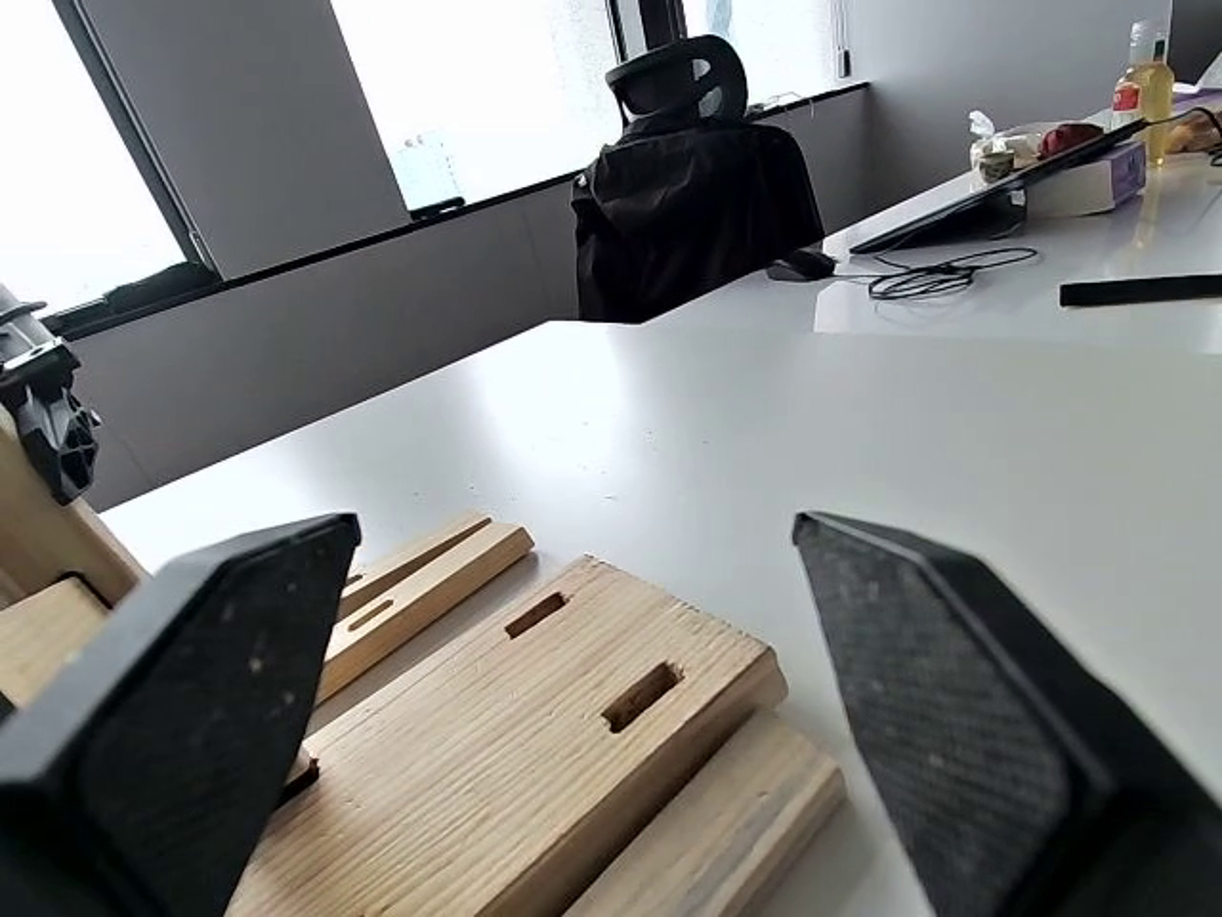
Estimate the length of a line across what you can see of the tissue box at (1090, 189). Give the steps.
Actual span: about 5.9 cm
Edges: (1080, 167), (1100, 210)
Span in the image = sqrt((1100 - 1080)^2 + (210 - 167)^2) = 47 px
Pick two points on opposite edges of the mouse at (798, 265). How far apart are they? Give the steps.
Actual span: about 8.5 cm
Edges: (772, 265), (835, 265)
Span in the image = 835 - 772 = 63 px
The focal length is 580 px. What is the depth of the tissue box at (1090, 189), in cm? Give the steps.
Distance = focal length * actual span / span in the image = 580 * 5.9 / 47 = 72.8 cm
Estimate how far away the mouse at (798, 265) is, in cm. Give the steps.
Distance = focal length * actual span / span in the image = 580 * 8.5 / 63 = 78.3 cm
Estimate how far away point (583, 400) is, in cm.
63.8
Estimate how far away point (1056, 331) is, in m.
0.47
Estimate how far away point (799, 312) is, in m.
0.70
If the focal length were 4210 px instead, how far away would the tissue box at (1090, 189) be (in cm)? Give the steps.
Distance = focal length * actual span / span in the image = 4210 * 5.9 / 47 = 528.5 cm
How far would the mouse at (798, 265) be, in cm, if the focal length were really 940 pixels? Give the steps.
Distance = focal length * actual span / span in the image = 940 * 8.5 / 63 = 126.8 cm
